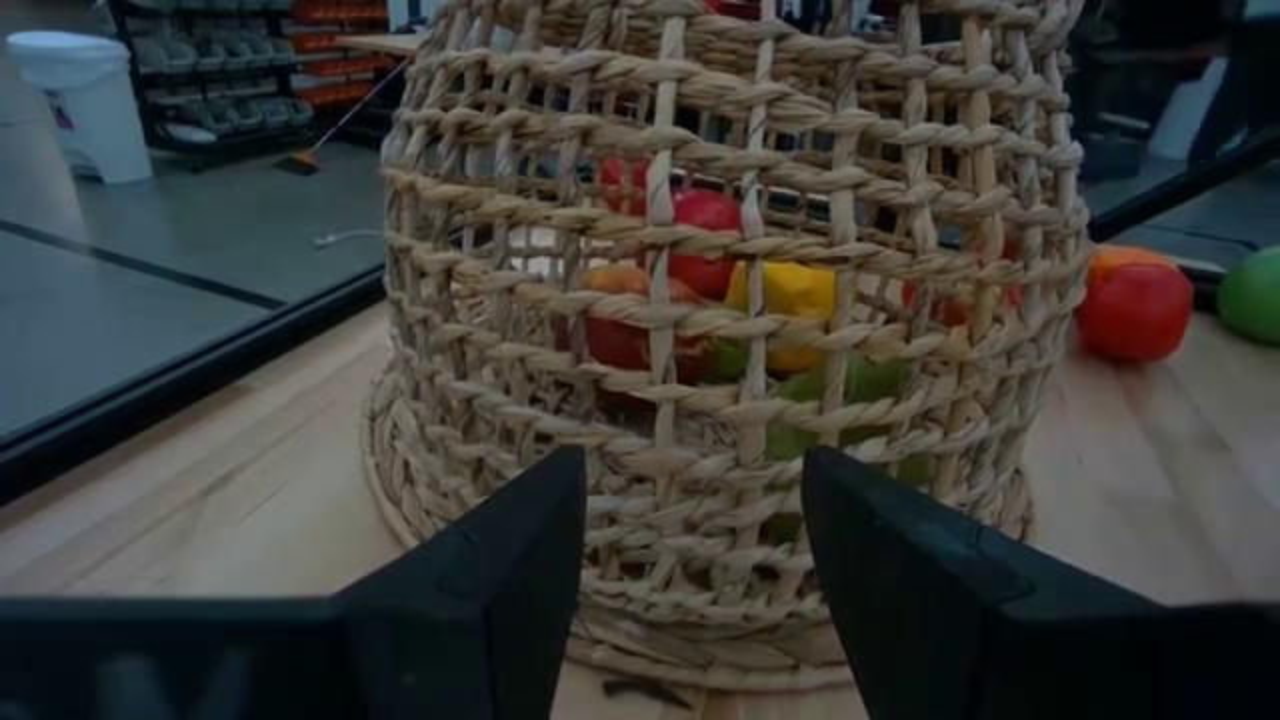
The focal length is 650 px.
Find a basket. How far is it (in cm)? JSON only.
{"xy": [883, 149], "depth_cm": 20.3}
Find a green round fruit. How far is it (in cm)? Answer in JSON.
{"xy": [1251, 283], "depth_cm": 56.6}
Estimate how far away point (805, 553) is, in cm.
21.5
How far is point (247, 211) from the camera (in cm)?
309.3
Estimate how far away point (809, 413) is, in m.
0.196
